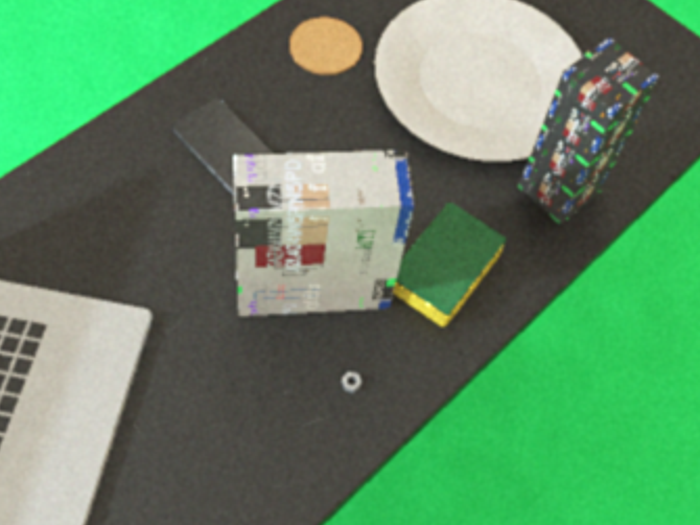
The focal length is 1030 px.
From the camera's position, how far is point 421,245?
1072 millimetres

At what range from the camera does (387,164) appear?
912 mm

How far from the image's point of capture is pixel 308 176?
2.951 ft

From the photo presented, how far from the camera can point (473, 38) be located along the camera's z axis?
1.25 m

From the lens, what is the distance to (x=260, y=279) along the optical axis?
98.7 cm

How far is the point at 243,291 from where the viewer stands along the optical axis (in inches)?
39.61
